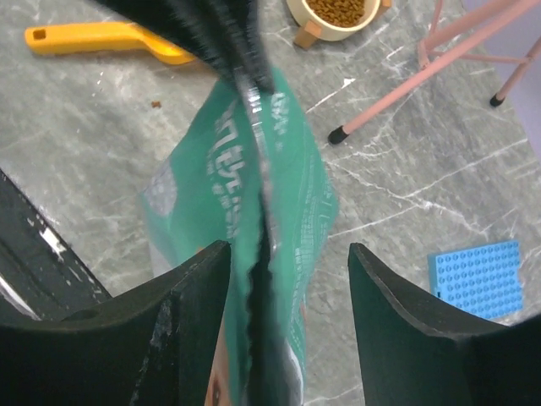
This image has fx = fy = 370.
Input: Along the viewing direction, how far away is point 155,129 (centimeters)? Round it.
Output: approx. 45 centimeters
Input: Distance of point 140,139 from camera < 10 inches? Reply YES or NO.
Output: NO
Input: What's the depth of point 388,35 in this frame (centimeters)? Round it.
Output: approx. 55 centimeters
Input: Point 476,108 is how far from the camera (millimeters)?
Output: approx. 611 millimeters
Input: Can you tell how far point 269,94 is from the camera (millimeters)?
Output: approx. 130 millimeters
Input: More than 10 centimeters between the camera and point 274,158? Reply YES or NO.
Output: YES
